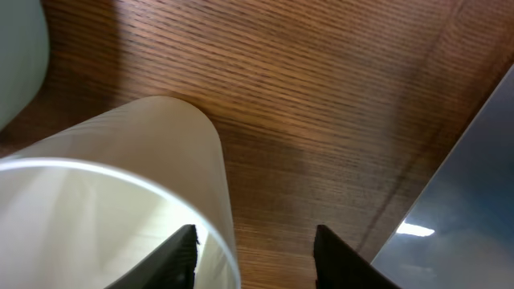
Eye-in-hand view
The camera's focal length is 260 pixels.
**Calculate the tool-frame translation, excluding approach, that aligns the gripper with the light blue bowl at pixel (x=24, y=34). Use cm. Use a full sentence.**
It's 9.1 cm to the left and 6.6 cm up in the gripper's frame.

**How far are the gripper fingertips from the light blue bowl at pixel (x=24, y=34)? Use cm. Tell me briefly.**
Close to 12.0 cm.

